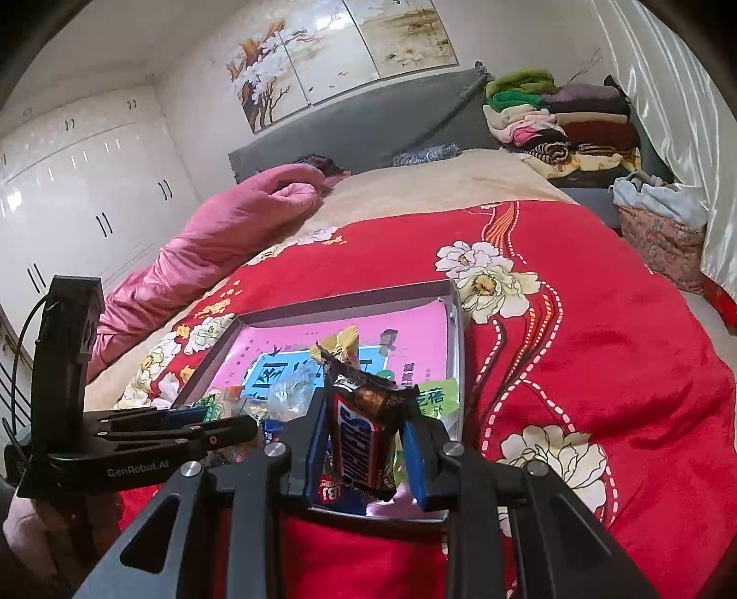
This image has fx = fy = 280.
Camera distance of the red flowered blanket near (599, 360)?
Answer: 15.8 cm
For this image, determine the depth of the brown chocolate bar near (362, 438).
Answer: 10.3 cm
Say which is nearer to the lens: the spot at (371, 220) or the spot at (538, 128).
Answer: The spot at (371, 220)
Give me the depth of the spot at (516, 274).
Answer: 28.8 cm
